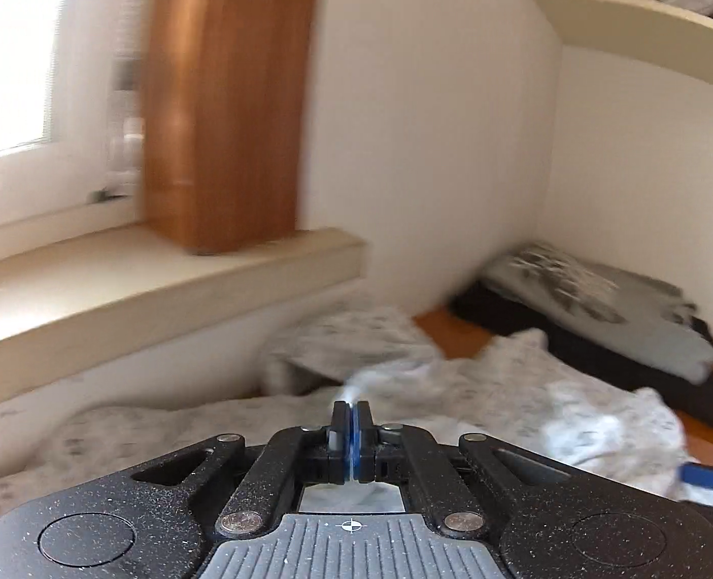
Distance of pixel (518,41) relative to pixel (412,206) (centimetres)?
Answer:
~31.2 centimetres
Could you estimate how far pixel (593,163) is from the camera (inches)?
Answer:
~22.6 inches
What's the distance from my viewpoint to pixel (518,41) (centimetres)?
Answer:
~39.0 centimetres
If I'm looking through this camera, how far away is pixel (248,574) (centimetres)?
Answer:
~4.5 centimetres
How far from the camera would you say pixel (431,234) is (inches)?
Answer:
~14.6 inches
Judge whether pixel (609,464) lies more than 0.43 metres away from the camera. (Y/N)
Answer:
N
